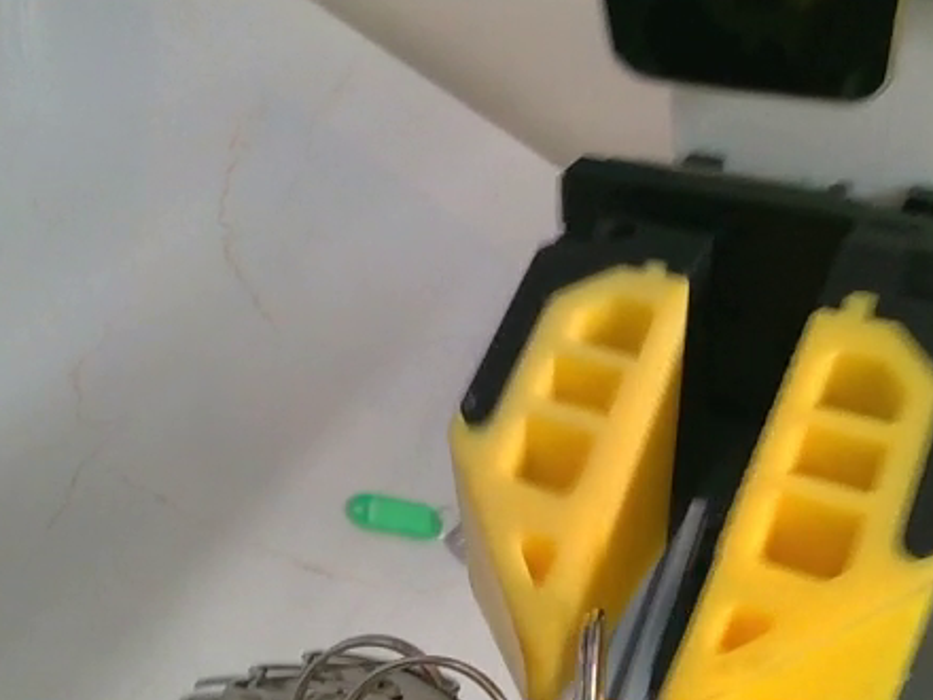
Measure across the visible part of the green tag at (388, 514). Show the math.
Real span ≈ 5.0 cm
Edge pixels: (344, 507), (442, 524)
Span in pixels = √((442 − 344)² + (524 − 507)²) = 99 px
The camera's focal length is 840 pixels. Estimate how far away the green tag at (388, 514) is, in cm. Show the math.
Distance = focal length × real span ÷ span in pixels = 840 × 5.0 ÷ 99 = 42.4 cm
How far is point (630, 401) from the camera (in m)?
0.120
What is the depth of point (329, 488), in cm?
41.6
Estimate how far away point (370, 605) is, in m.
0.390
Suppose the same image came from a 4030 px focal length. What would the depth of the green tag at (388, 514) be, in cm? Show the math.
Distance = focal length × real span ÷ span in pixels = 4030 × 5.0 ÷ 99 = 203.5 cm
